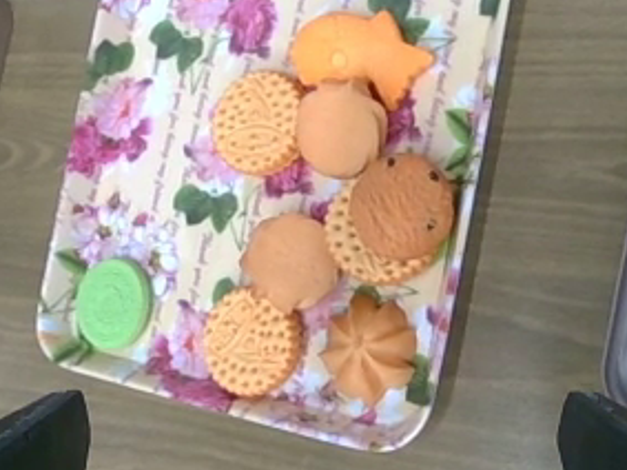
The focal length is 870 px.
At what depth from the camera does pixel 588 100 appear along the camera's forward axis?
33.3cm

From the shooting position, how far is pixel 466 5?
35.8 centimetres

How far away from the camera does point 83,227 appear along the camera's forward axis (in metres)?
0.442

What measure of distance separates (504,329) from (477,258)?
1.19 inches

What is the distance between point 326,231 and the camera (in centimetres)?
36.5

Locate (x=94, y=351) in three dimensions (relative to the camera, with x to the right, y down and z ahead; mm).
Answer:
(-110, 59, 434)

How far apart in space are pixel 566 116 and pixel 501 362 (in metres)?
0.098

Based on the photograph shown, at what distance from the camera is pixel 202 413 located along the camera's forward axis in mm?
399

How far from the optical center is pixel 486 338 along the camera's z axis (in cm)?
34.0

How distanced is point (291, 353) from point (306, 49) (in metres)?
0.129

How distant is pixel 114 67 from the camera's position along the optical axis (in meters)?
0.446

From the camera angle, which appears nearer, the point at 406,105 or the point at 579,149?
the point at 579,149

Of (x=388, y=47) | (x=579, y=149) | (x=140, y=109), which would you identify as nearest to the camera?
(x=579, y=149)

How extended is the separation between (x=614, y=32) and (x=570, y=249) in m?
0.084

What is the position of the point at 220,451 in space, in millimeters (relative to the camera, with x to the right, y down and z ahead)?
(-42, 99, 392)

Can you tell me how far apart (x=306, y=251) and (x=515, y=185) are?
88mm

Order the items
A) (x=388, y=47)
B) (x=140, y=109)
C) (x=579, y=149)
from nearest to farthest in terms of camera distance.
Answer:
(x=579, y=149) < (x=388, y=47) < (x=140, y=109)

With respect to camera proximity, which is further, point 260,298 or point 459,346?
point 260,298

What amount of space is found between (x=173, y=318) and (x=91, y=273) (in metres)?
0.050

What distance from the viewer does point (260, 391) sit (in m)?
0.372

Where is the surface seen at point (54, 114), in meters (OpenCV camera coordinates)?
(-0.138, -0.064, 0.469)

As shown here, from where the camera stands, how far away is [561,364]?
32.5 cm

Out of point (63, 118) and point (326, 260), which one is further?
point (63, 118)
